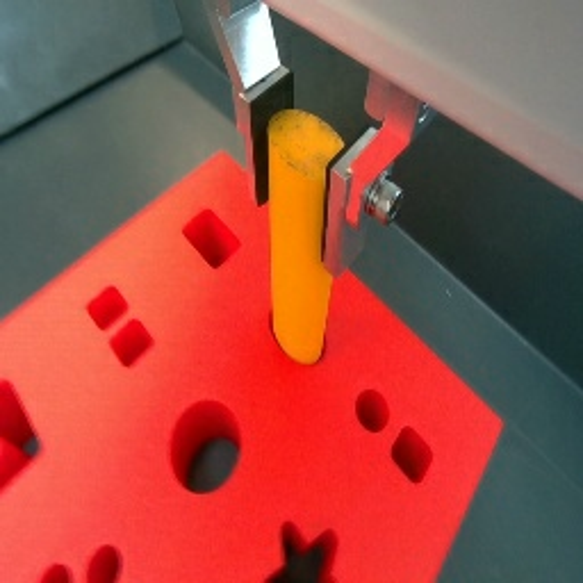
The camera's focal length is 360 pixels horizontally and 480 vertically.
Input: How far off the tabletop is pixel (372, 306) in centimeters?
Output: ~4.9 centimeters
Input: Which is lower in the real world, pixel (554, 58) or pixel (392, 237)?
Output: pixel (392, 237)
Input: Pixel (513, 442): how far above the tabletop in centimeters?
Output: ~0.0 centimeters
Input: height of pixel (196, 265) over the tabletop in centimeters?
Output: ~5.0 centimeters
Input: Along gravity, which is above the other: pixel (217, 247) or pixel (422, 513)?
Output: pixel (422, 513)
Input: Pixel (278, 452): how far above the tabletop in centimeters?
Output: ~5.0 centimeters
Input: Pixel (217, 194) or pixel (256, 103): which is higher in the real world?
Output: pixel (256, 103)
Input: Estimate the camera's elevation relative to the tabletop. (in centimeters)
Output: ~23.1 centimeters
